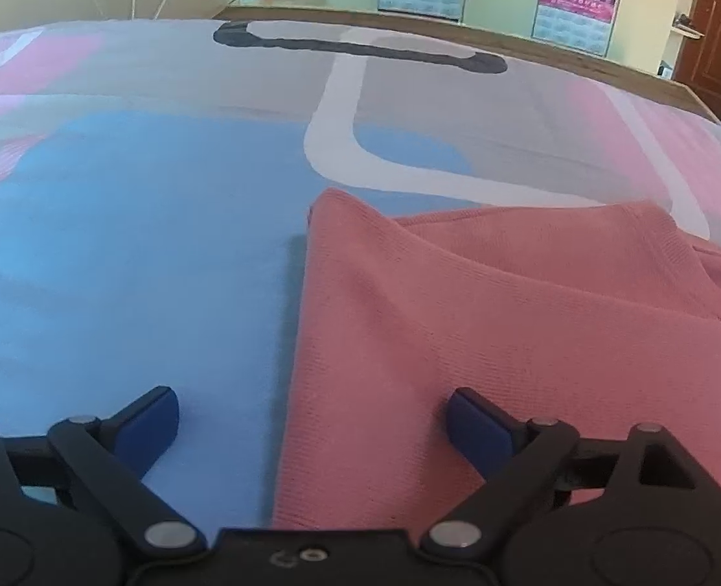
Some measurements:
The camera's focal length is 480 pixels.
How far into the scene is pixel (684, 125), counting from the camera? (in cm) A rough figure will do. 34 cm or so.
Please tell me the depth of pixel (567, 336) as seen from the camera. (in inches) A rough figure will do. The camera is 7 in from pixel (567, 336).
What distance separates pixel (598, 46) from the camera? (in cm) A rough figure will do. Estimated at 195 cm.
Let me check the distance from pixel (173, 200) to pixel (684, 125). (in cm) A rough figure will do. About 41 cm, straight-line.
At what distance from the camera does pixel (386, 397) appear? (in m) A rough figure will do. The camera is 0.14 m from pixel (386, 397).
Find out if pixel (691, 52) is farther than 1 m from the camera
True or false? true
